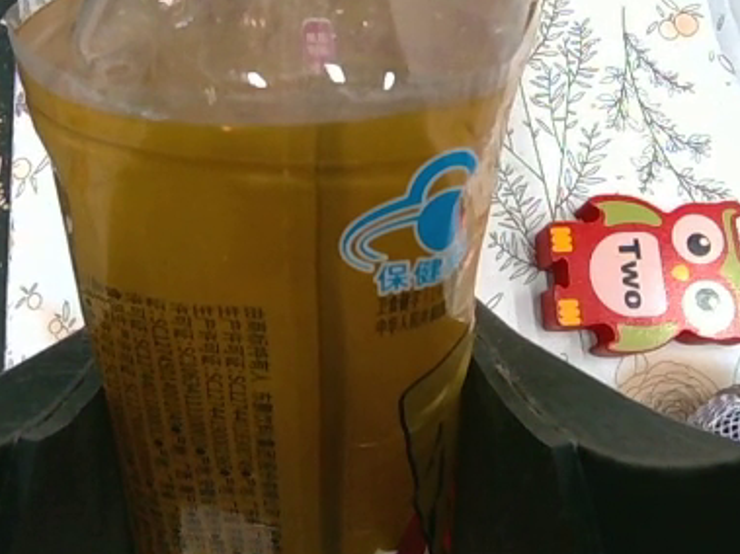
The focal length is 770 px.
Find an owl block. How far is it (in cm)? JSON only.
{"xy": [647, 277], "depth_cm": 25.9}
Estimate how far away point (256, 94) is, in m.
0.067
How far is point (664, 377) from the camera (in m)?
0.267
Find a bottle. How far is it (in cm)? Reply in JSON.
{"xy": [268, 92], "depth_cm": 6.7}
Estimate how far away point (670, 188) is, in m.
0.286
